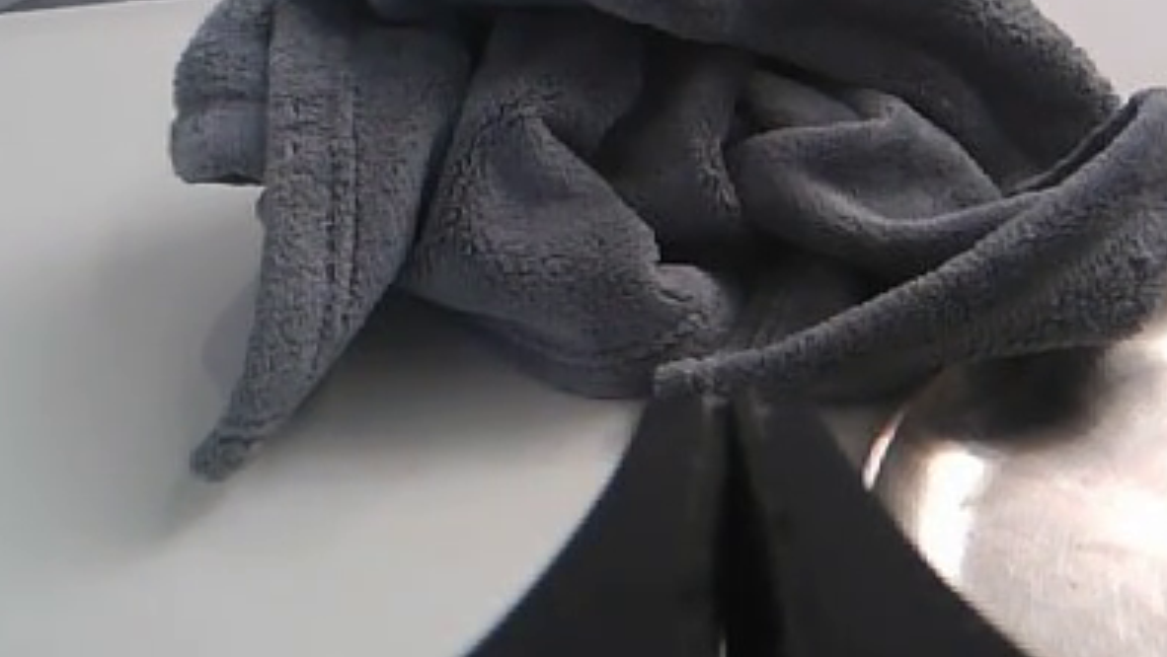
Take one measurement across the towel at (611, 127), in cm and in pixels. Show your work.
Real size: about 28.2 cm
Edge pixels: (186, 179), (1094, 69)
Apparent size = sqrt((1094 - 186)^2 + (179 - 69)^2) = 915 px
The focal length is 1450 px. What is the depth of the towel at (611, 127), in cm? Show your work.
Depth = focal length * real size / apparent size = 1450 * 28.2 / 915 = 44.7 cm
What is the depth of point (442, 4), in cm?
44.7
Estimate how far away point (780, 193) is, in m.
0.429
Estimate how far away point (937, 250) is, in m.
0.408
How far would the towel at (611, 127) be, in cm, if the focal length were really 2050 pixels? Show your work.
Depth = focal length * real size / apparent size = 2050 * 28.2 / 915 = 63.2 cm
